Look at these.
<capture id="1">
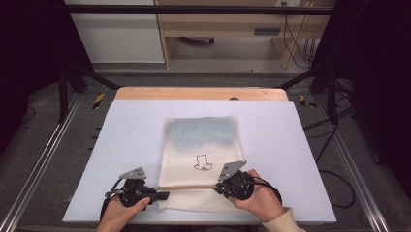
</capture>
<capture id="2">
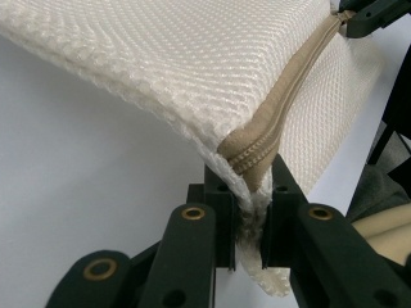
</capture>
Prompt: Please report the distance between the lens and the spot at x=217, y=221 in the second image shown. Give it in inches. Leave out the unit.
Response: 3.0

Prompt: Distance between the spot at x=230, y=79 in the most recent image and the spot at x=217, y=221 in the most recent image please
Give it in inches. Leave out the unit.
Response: 1.9

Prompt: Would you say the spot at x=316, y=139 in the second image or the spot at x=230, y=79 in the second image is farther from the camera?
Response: spot at x=316, y=139 in the second image

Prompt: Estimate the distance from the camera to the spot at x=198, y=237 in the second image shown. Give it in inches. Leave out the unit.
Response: 2.4

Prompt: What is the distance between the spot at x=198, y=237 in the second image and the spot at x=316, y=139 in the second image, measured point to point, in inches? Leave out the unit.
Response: 5.1

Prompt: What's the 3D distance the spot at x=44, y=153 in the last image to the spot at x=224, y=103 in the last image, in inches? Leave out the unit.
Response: 2.8

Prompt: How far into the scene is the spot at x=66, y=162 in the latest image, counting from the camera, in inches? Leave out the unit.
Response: 4.3

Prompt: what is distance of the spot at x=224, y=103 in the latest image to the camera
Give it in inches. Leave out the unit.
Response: 3.4

